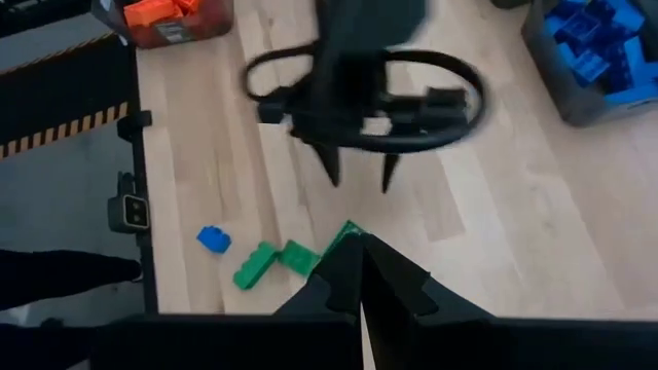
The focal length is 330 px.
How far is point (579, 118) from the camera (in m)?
0.42
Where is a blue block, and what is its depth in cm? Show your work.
Position in the image: (211, 236)
Edges: (201, 229), (227, 248)
Apparent size = √((227 - 201)² + (248 - 229)²) = 32 px
Physical size ≈ 4.1 cm
Depth = focal length · physical size / apparent size = 330 · 4.1 / 32 = 42.3 cm
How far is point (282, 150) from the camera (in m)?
0.48
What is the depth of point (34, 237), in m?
1.46
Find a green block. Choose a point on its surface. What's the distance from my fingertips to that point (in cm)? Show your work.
Where the fingertips would meet: pixel (363, 244), depth ≈ 10.9 cm
Green block: pixel (261, 260), depth ≈ 41.6 cm
Forward = object depth - fingertip depth = 41.6 - 10.9 = 30.7 cm
Right of the fingertips ≈ -9.7 cm
Down from the fingertips ≈ 7.3 cm
Straight-line distance = √(forward² + right² + down²) = √(30.7² + (-9.7)² + 7.3²) = 33.0 cm
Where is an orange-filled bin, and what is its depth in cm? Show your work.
Position in the image: (156, 24)
Edges: (106, 24), (231, 24)
Apparent size = 231 - 106 = 125 px
Physical size ≈ 19.4 cm
Depth = focal length · physical size / apparent size = 330 · 19.4 / 125 = 51.2 cm
